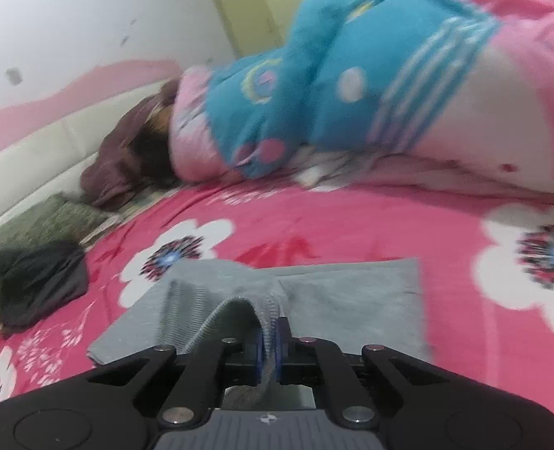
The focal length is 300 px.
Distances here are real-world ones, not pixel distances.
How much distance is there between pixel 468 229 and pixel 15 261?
2.889 feet

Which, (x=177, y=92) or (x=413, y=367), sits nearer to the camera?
(x=413, y=367)

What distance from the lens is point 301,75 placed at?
54.5 cm

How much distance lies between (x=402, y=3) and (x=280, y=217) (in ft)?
1.451

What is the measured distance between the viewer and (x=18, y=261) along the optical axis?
52.3cm

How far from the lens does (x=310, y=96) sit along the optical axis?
1.827 ft

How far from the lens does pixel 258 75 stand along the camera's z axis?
2.082 feet

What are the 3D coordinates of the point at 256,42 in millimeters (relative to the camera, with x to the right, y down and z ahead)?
(-137, -1329, 1965)

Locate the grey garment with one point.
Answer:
(354, 296)

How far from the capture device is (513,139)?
28.6 cm

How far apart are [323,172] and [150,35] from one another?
1.455 m

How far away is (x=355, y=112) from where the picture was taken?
46.6cm

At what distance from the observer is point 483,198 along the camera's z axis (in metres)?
0.399

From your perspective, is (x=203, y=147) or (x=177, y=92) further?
(x=177, y=92)

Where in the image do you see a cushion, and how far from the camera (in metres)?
(24, 234), 0.595 metres

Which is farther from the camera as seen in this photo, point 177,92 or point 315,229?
point 177,92

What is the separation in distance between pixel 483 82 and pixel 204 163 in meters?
0.662

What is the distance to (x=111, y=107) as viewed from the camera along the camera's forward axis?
110.8 cm

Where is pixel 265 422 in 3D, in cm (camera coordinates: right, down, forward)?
(-0.2, 4.1, 5.5)

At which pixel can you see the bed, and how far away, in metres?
[354,225], 0.458 metres

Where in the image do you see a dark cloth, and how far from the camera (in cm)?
[40, 279], 56.2 cm
